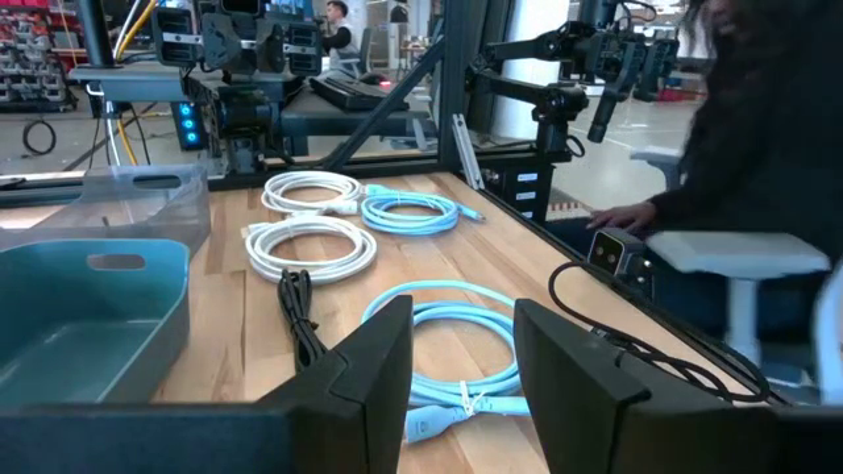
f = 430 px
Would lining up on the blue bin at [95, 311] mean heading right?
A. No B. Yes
A. No
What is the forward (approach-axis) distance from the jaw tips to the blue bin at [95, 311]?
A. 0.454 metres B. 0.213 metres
B. 0.213 metres
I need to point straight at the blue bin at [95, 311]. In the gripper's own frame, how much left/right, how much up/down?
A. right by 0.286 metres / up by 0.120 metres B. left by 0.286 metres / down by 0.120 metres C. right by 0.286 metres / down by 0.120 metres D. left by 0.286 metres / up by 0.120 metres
B. left by 0.286 metres / down by 0.120 metres
